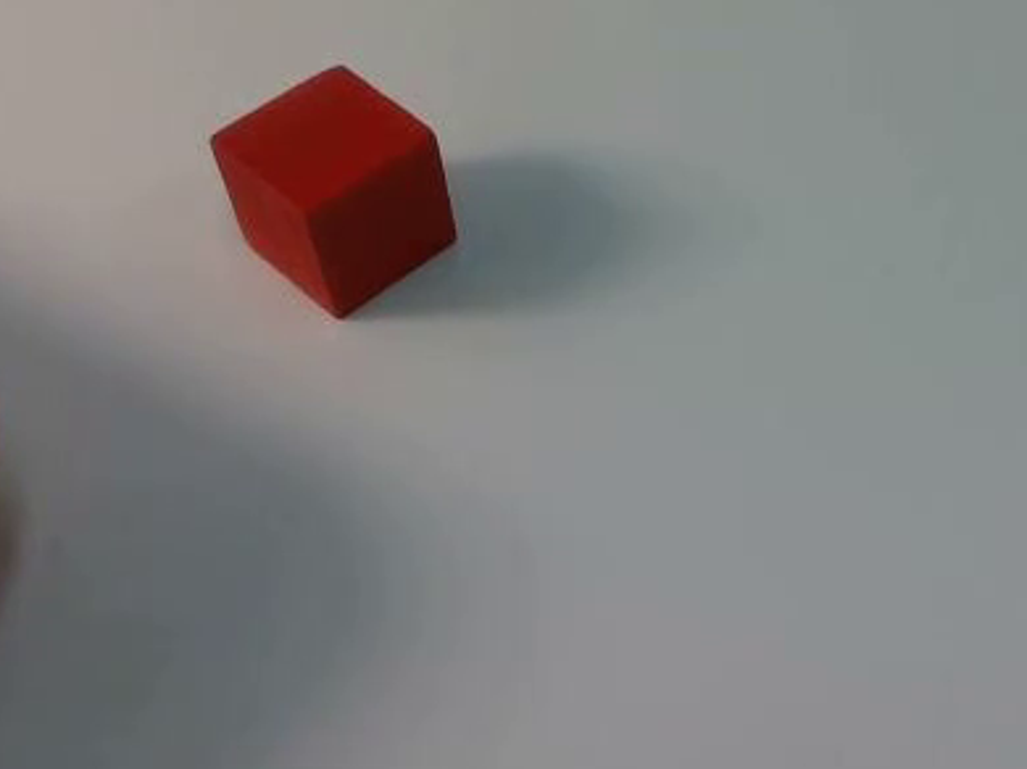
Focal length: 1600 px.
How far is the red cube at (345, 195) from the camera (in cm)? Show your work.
Physical size: about 6.7 cm
Edge pixels: (279, 94), (399, 277)
Apparent size = sqrt((399 - 279)^2 + (277 - 94)^2) = 219 px
Distance = focal length * physical size / apparent size = 1600 * 6.7 / 219 = 48.9 cm
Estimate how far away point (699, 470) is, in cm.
47.0
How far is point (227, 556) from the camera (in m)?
0.452
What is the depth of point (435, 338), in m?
0.504
